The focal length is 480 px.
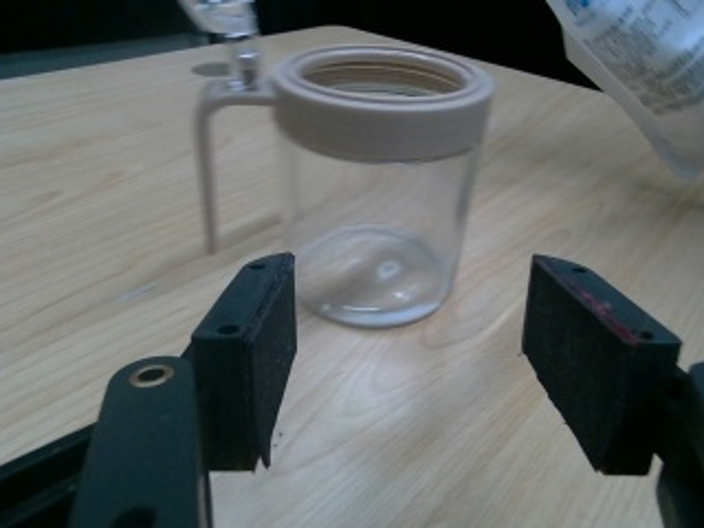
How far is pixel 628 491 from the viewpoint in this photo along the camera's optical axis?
0.146 metres

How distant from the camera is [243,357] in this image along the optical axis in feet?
0.232

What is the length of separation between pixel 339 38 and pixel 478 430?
0.563 m

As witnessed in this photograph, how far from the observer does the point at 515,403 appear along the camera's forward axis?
171 mm

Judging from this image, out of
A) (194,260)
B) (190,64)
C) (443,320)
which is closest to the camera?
(443,320)

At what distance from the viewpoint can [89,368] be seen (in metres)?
0.179

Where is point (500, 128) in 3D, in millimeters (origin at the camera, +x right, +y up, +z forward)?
(120, 110, 383)

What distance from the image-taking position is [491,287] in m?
0.223

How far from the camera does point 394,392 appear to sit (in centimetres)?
17.4

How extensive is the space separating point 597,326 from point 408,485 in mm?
95

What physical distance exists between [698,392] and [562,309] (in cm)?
2.7

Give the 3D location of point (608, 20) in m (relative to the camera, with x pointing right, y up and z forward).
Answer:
(0.133, 0.126, 0.242)

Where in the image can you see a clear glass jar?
(379, 188)

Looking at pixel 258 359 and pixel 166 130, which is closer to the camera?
pixel 258 359

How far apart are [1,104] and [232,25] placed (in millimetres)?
336

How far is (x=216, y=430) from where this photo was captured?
0.074m

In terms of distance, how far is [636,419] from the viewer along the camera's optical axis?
7.0 centimetres

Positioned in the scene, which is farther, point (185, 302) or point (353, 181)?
point (185, 302)
